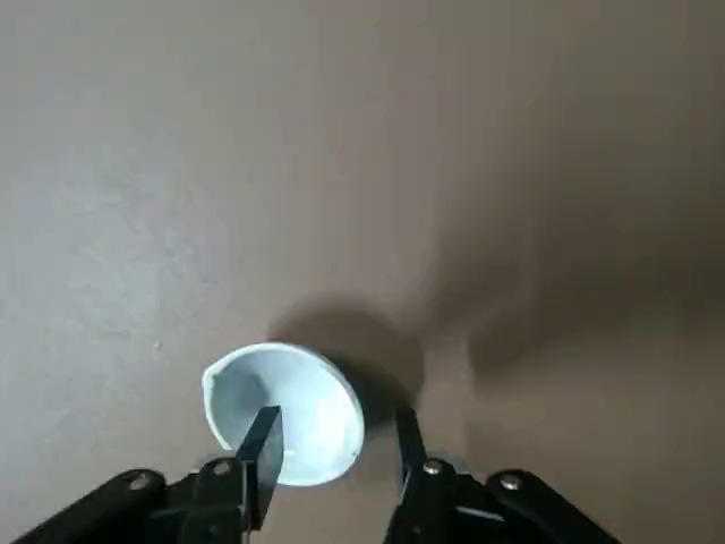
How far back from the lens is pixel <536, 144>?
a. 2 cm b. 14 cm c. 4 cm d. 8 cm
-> b.
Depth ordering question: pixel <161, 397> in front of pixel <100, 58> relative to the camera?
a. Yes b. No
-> b.
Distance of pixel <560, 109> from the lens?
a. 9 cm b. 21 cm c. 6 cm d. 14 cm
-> d.
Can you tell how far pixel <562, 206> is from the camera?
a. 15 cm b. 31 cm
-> a.
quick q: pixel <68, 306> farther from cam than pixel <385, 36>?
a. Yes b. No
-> a.
